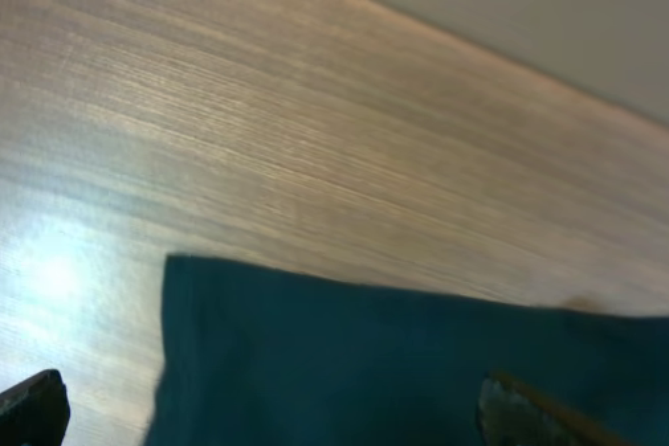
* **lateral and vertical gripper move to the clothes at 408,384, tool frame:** Right 9.1 centimetres / down 14.7 centimetres
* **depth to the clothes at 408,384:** 29.4 centimetres
